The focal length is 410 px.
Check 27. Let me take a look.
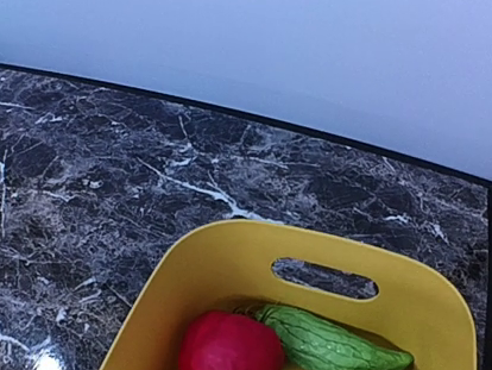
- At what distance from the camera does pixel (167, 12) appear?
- 49.9 centimeters.
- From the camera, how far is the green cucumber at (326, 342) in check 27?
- 28.9 centimeters.
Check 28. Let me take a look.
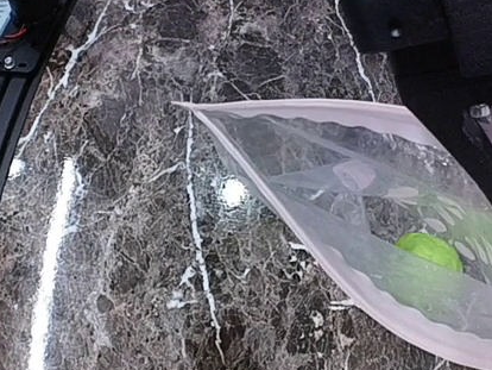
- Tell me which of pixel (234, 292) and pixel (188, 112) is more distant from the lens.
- Pixel (188, 112).
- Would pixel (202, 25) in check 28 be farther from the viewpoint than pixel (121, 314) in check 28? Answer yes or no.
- Yes.
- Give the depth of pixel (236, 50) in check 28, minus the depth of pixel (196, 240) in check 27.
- 21.0 centimeters.
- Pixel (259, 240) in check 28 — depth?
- 39.5 centimeters.
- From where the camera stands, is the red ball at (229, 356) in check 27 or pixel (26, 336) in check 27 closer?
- The red ball at (229, 356) in check 27.
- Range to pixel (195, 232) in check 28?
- 38.7 centimeters.
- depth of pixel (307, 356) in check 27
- 29.1 centimeters.
